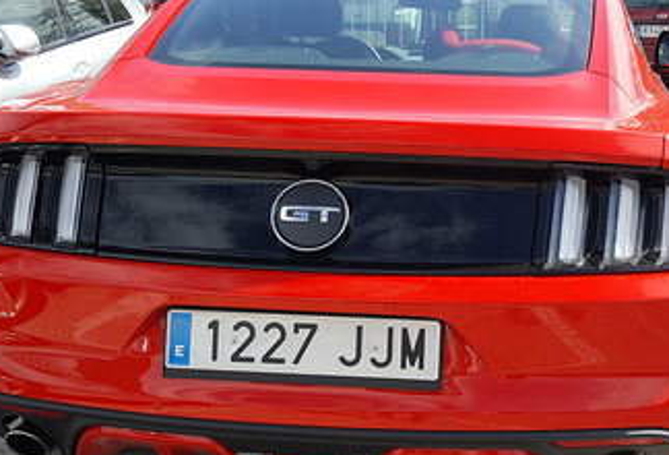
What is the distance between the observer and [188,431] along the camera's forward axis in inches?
99.0

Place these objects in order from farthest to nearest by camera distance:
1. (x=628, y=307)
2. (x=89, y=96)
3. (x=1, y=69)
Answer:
(x=1, y=69) > (x=89, y=96) > (x=628, y=307)

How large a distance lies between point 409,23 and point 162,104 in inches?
35.0

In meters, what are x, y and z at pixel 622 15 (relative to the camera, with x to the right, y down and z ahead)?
(0.84, -0.62, 3.40)

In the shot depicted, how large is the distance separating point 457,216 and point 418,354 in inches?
11.7

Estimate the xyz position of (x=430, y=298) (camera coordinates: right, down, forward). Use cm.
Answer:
(19, 14, 239)

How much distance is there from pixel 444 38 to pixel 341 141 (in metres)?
0.85

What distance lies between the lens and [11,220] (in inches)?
106

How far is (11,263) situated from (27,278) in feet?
0.21

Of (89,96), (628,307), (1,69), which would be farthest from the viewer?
(1,69)

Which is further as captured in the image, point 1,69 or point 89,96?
point 1,69

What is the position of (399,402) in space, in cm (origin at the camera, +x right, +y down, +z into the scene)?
(13, 36, 241)

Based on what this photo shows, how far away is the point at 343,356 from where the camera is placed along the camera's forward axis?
2.44 m

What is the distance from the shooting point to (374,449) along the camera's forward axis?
2.44m

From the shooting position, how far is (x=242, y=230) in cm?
250

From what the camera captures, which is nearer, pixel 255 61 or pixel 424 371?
pixel 424 371

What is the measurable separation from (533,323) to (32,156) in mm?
1177

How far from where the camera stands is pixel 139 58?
314 centimetres

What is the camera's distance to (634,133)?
8.04 feet

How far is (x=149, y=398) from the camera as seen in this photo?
2527 millimetres

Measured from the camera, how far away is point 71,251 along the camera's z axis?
262 cm

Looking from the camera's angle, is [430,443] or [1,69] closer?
[430,443]

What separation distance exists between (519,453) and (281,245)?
2.15 ft
